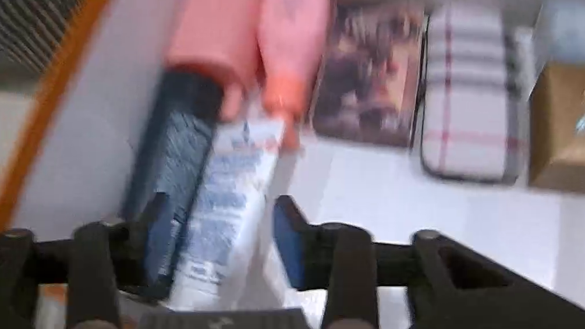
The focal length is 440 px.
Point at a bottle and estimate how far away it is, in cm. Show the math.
Pixel: (297, 4)
Endpoints: (262, 57), (318, 66)
Span in pixels = √((318 − 262)² + (66 − 57)²) = 57 px
Real span ≈ 3.4 cm
Depth = focal length × real span / span in pixels = 440 × 3.4 / 57 = 26.2 cm
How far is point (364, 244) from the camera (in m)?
0.09
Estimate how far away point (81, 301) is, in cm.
6.4
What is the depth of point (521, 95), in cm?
21.5
